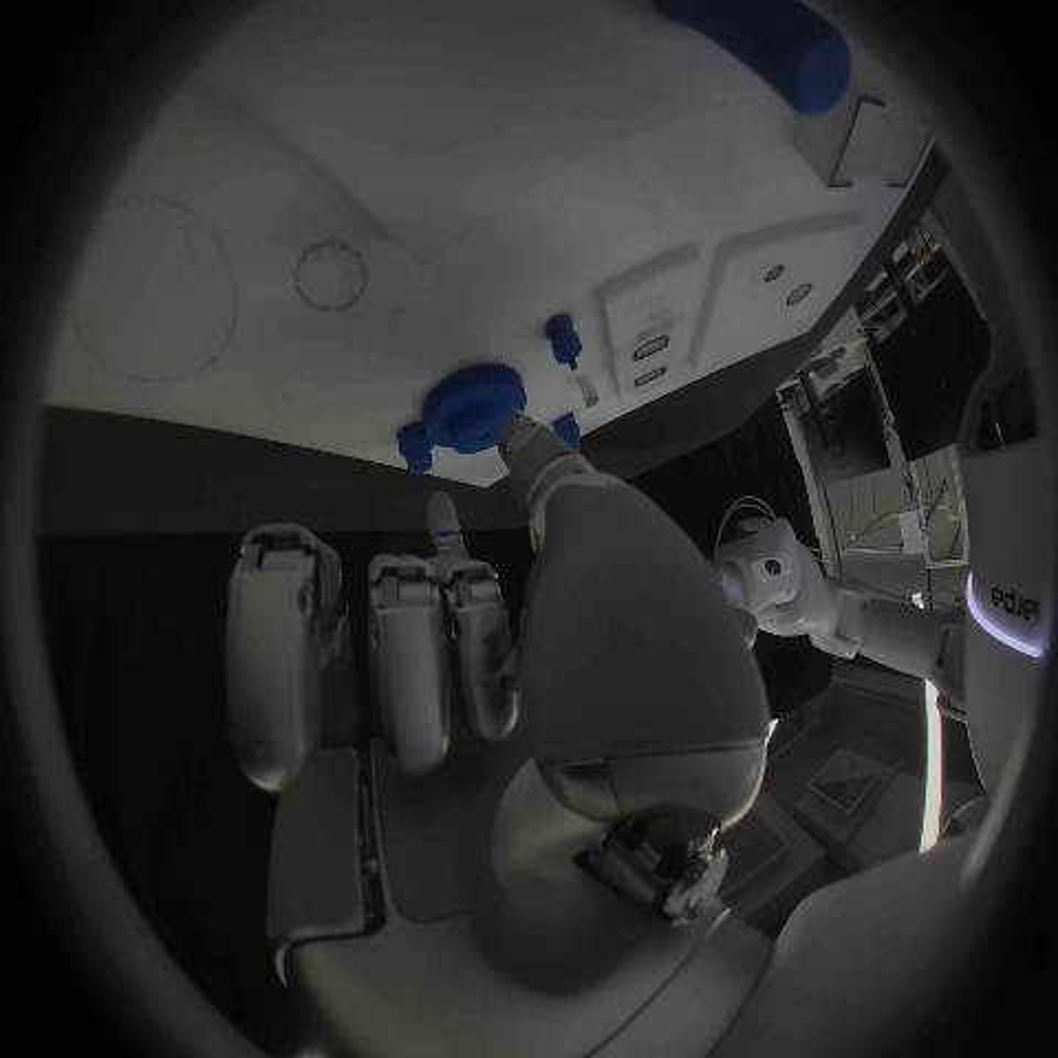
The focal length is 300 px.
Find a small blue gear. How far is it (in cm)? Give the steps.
Location: (463, 413)
Opposite edges: (423, 422), (525, 396)
Apparent size = sqrt((525 - 423)**2 + (422 - 396)**2) = 105 px
Real size ~ 5.8 cm
Distance from the camera = focal length * real size / apparent size = 300 * 5.8 / 105 = 16.6 cm
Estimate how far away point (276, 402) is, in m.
0.100
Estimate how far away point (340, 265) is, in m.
0.068
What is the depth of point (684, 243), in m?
0.098
